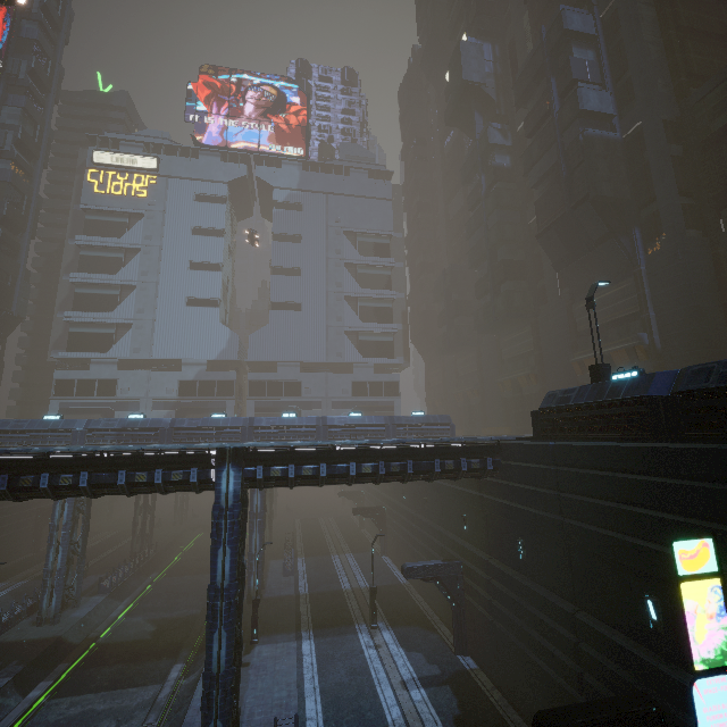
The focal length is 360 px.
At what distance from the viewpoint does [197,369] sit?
5400 centimetres

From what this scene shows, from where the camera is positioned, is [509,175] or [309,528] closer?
[509,175]

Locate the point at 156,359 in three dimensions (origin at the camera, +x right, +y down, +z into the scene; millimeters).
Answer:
(-30227, -580, 53000)

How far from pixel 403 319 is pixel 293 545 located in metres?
40.7

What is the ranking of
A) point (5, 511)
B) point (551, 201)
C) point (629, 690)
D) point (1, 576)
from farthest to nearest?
point (5, 511) > point (1, 576) > point (551, 201) > point (629, 690)

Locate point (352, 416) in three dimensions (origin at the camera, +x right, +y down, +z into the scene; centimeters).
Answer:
(-95, 463, 3188)

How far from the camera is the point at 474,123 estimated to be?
44719 mm

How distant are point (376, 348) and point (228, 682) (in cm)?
4964

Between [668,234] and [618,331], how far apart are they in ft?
23.6

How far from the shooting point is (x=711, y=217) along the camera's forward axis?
24.9 meters

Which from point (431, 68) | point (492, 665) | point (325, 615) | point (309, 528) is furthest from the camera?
point (431, 68)

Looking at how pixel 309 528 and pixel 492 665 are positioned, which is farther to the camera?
pixel 309 528

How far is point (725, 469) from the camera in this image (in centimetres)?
862

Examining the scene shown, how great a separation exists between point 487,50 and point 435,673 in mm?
61729

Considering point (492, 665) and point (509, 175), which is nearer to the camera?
point (492, 665)

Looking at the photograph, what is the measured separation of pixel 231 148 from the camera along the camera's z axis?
6178 centimetres

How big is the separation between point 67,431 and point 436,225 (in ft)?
199

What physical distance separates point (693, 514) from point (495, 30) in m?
57.9

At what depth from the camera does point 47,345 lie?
2509 inches

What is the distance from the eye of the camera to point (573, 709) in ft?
32.3

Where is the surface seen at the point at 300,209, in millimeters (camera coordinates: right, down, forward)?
(-10867, -26531, 62656)

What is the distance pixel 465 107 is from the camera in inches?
1823

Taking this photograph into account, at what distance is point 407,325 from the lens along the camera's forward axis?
65.1 m
